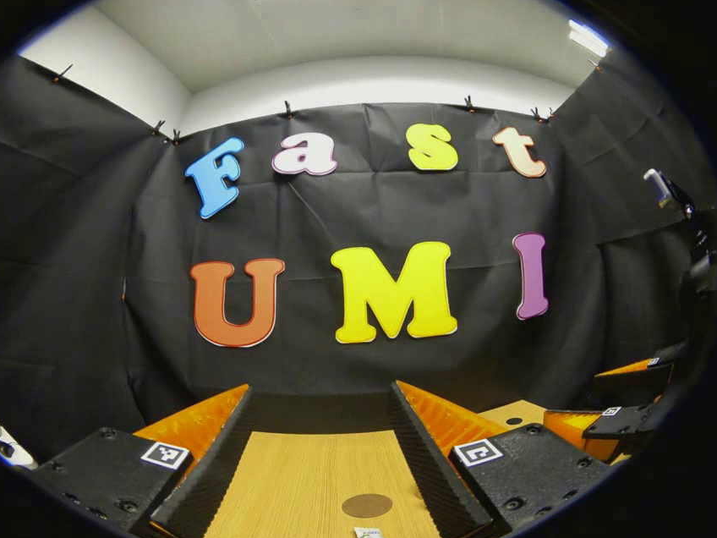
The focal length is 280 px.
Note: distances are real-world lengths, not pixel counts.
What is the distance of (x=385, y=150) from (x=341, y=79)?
0.76 metres

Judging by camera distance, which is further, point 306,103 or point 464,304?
point 306,103

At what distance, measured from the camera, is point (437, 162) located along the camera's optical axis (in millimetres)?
821

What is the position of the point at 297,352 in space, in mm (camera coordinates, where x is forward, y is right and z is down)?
(663, -157, 248)

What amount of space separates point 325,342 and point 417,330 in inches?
9.66

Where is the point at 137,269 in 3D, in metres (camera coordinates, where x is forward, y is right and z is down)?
(0.671, -0.721, -0.003)

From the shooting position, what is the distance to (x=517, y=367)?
0.72 m

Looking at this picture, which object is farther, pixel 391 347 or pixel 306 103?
pixel 306 103

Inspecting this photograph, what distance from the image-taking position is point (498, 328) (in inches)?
28.35

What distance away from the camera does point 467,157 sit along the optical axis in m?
0.84

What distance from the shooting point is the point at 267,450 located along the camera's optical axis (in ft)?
1.68

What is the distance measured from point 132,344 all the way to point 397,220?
38.03 inches

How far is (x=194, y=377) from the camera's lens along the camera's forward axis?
2.080 feet

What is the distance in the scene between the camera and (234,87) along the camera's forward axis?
4.106ft

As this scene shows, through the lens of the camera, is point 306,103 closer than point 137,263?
No

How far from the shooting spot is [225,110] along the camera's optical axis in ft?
3.90

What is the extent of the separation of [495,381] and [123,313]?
48.64 inches

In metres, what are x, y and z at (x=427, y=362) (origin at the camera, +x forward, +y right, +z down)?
(0.681, 0.193, 0.285)

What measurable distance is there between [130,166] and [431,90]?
4.782ft

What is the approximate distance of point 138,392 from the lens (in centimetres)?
58.8

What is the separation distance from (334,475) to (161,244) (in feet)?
2.95
